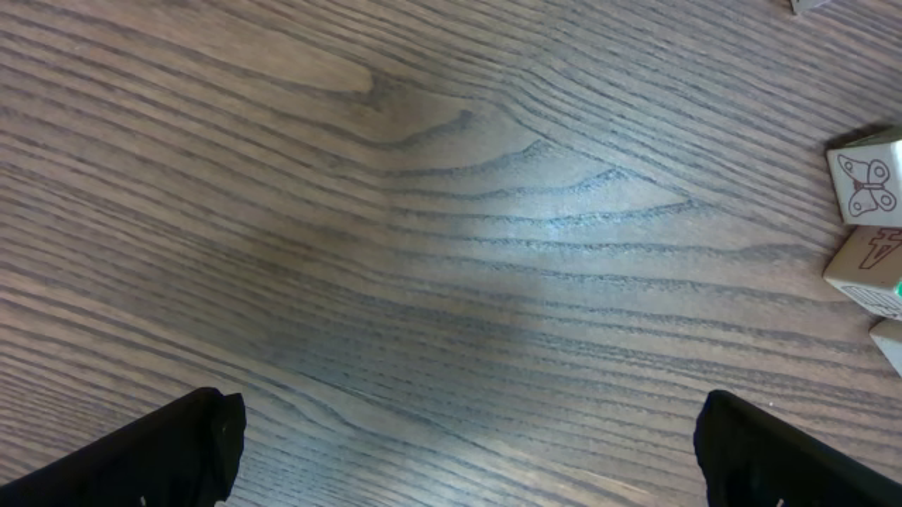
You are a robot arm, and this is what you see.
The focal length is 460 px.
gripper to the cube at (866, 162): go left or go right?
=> right
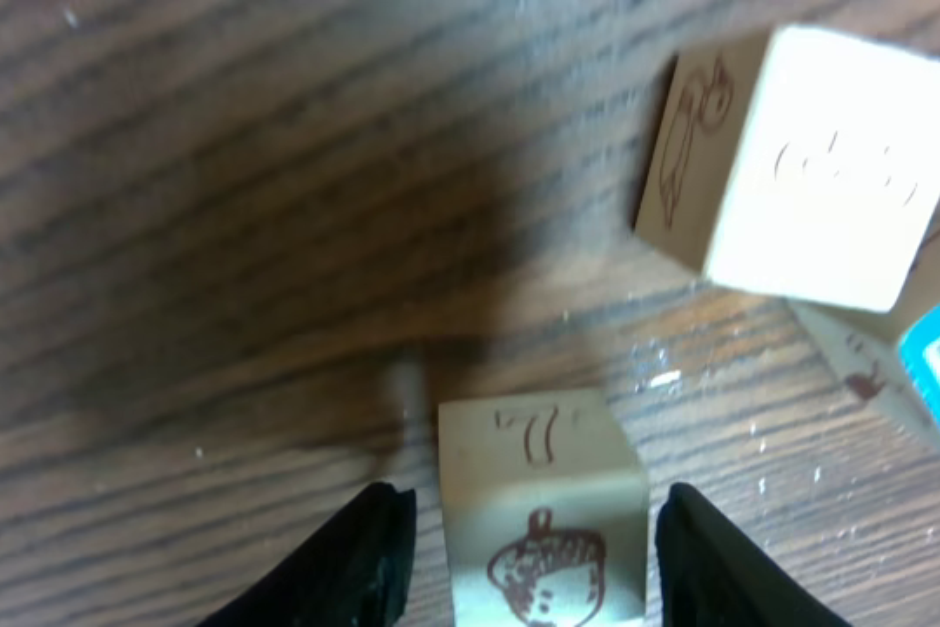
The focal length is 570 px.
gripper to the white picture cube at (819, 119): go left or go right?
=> right
